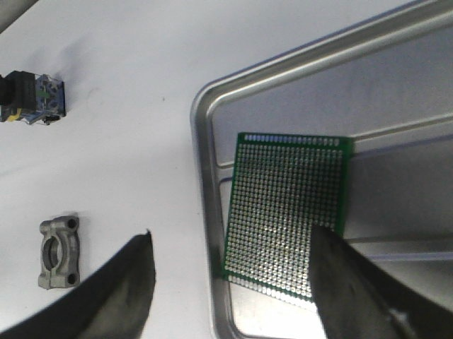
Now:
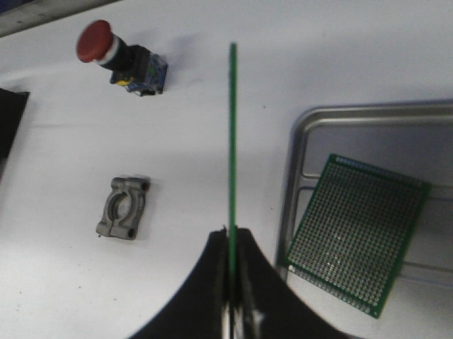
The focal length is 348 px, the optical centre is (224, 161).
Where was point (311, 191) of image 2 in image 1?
[230, 183]
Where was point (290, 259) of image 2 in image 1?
[227, 268]
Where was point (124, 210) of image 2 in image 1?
[60, 255]
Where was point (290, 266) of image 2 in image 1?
[229, 276]
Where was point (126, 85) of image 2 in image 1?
[22, 119]
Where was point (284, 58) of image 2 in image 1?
[169, 36]
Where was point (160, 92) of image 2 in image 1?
[63, 114]
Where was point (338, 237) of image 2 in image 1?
[269, 229]
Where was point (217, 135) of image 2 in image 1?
[127, 146]
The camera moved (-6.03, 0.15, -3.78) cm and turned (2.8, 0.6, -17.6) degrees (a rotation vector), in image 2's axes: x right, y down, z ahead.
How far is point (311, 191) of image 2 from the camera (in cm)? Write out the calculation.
Same point in image 1: (230, 183)
Lens distortion: small
Corrected for the turn = (230, 183) rotated by (-2.8, -0.6, 17.6) degrees = (217, 200)
Parallax in x = 217 − 311 = -94 px
Pixels from centre = 217 − 224 = -7 px
Depth = (focal length × move right − pixels from centre × move ahead) / parallax = (348 × (-6.03) − (-7) × (-3.78)) / (-94) = (-2098.44 − 26.46) / (-94) = -2124.9 / (-94) = 22.6 cm
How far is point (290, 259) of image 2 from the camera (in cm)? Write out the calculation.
Same point in image 1: (227, 268)
Lens distortion: small
Corrected for the turn = (227, 268) rotated by (-2.8, -0.6, 17.6) degrees = (188, 282)
Parallax in x = 188 − 290 = -102 px
Pixels from centre = 188 − 224 = -36 px
Depth = (focal length × move right − pixels from centre × move ahead) / parallax = (348 × (-6.03) − (-36) × (-3.78)) / (-102) = (-2098.44 − 136.08) / (-102) = -2234.52 / (-102) = 21.9 cm
